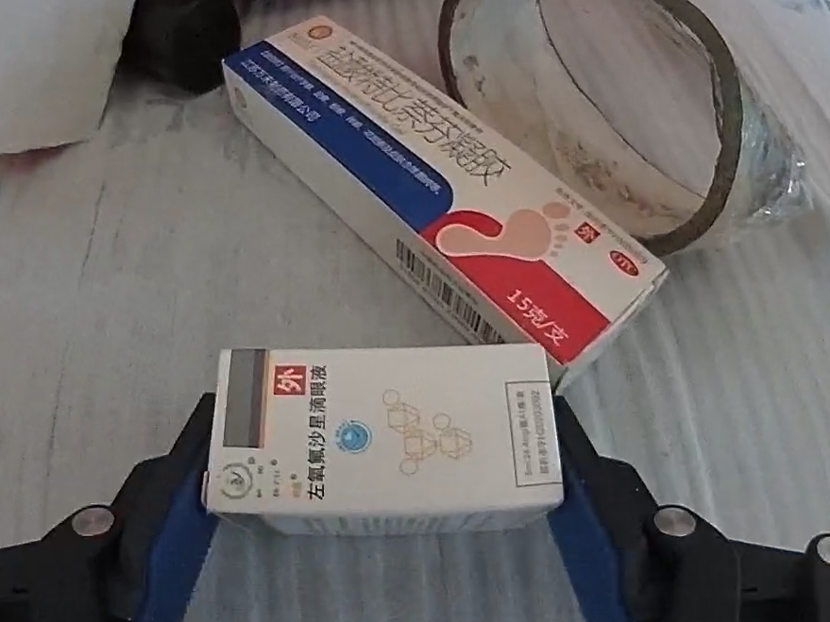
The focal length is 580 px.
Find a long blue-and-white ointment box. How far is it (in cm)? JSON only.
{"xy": [445, 176], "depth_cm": 13.6}
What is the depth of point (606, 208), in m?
0.150
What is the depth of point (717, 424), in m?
0.121
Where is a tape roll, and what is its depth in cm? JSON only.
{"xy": [596, 82], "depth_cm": 19.4}
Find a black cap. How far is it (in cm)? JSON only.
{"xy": [185, 35], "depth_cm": 17.2}
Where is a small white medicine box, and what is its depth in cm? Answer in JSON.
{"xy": [388, 441], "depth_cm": 9.3}
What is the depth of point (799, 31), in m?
0.237
